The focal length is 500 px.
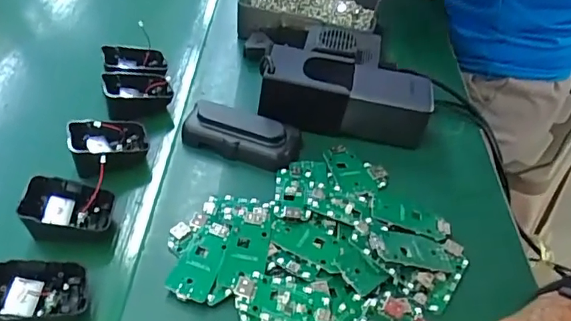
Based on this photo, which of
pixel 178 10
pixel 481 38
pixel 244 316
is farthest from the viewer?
pixel 178 10

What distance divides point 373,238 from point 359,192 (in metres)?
0.056

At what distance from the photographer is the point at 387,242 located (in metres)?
0.388

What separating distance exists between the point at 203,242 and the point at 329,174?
0.134 meters

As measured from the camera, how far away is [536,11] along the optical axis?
68.8 cm

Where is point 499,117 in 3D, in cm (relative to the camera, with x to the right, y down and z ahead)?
(31.3, -6.4, 77.0)

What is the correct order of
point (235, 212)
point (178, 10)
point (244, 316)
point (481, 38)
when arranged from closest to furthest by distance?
point (244, 316)
point (235, 212)
point (481, 38)
point (178, 10)

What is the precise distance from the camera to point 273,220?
40.0 cm

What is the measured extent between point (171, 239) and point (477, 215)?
251 mm

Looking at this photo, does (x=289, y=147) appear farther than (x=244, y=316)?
Yes

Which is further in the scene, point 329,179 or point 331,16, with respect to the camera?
point 331,16

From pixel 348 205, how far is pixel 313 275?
0.231ft

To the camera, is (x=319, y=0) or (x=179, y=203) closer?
(x=179, y=203)

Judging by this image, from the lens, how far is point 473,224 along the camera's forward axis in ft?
1.409

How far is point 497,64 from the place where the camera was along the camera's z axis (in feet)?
2.384

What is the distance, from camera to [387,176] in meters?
0.458

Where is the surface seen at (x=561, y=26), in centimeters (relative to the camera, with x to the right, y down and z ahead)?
(36.6, -18.0, 70.2)

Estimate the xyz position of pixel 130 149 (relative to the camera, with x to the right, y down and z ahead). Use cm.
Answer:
(-14.3, -1.0, 45.4)

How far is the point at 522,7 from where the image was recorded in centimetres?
68.0

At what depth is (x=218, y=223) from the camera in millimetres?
394

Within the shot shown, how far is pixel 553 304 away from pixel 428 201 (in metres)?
0.165

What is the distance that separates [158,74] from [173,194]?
0.536ft

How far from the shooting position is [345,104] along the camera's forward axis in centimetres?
46.9
